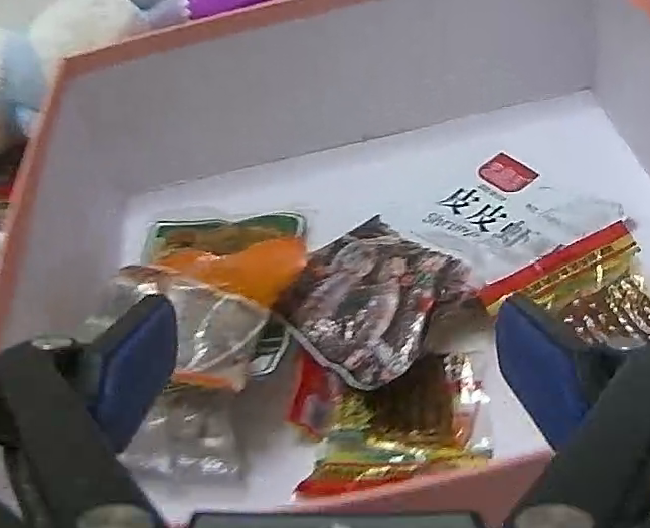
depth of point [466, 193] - 44.4 cm
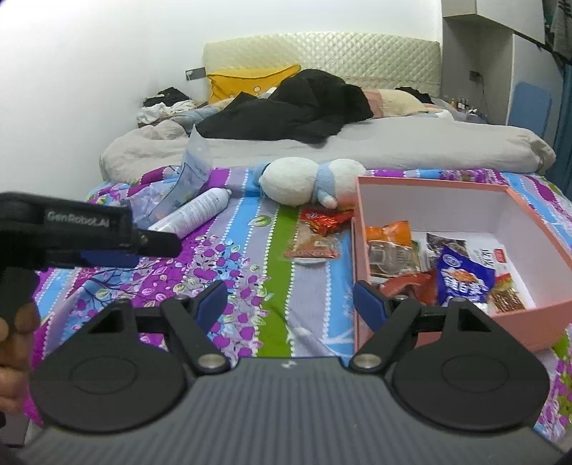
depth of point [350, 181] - 52.3 cm
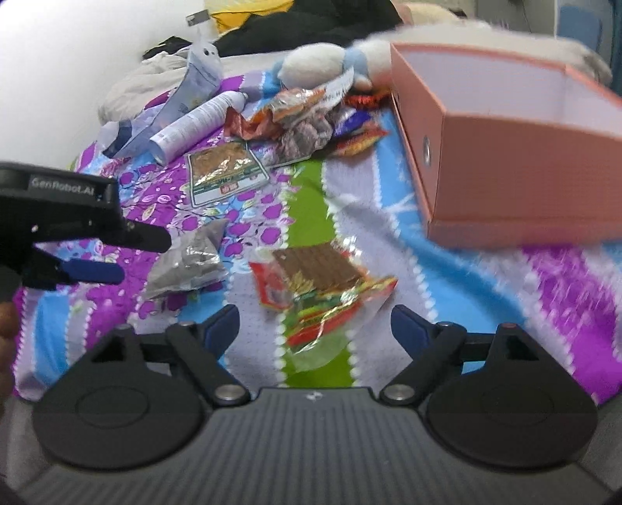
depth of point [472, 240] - 21.0 cm
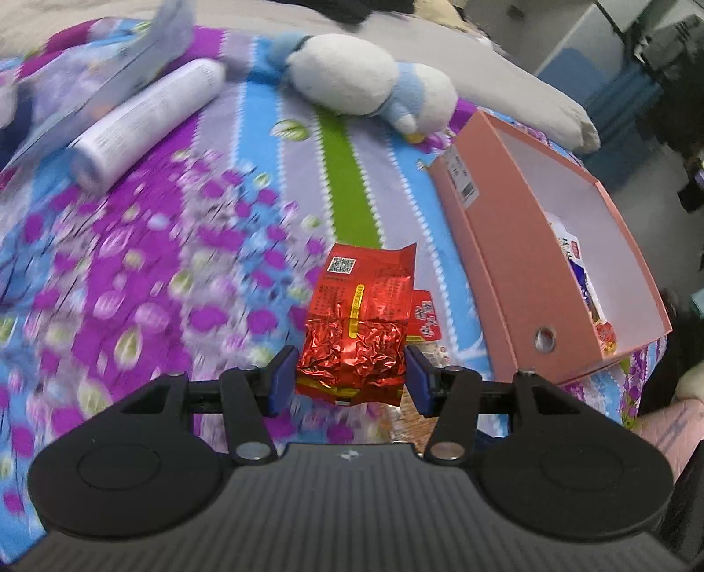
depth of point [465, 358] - 29.6 cm
